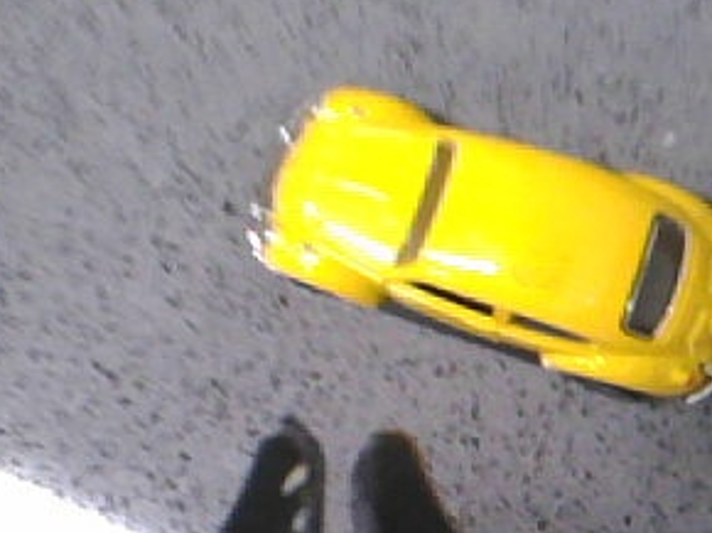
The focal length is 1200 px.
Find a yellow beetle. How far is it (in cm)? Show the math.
Pixel: (595, 268)
Opposite edges: (481, 334), (539, 149)
Size in the image = √((539 − 481)² + (334 − 149)²) = 194 px
Physical size ≈ 4.1 cm
Distance = focal length × physical size ÷ size in the image = 1200 × 4.1 ÷ 194 = 25.4 cm
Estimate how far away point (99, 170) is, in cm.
30.1
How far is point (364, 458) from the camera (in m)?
0.11
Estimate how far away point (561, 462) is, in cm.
27.4
